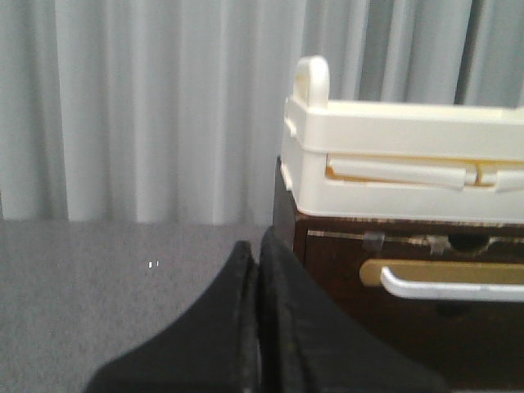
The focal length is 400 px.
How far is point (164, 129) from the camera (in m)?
0.79
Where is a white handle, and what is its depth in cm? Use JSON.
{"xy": [312, 77], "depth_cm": 37.4}
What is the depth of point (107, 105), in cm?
77.9
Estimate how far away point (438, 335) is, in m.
0.43
